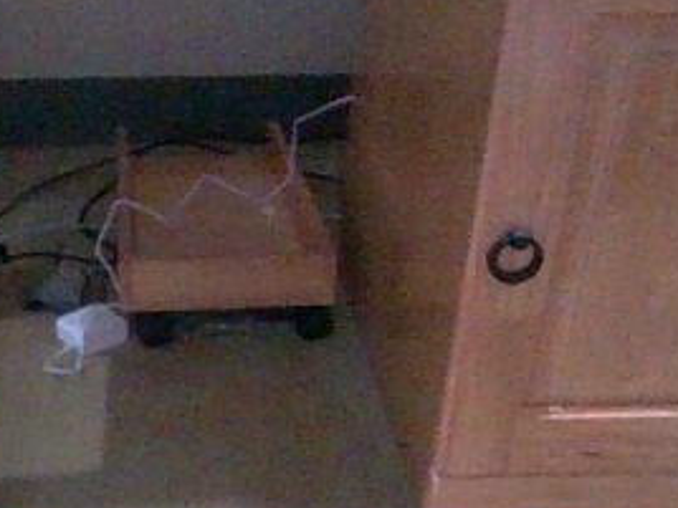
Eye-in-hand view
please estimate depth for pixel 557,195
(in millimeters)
Approximately 790 millimetres.
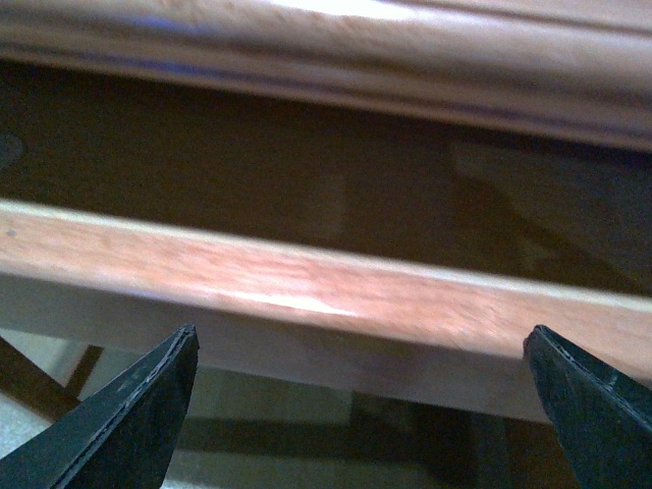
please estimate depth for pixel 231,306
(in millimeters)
Approximately 111 millimetres.
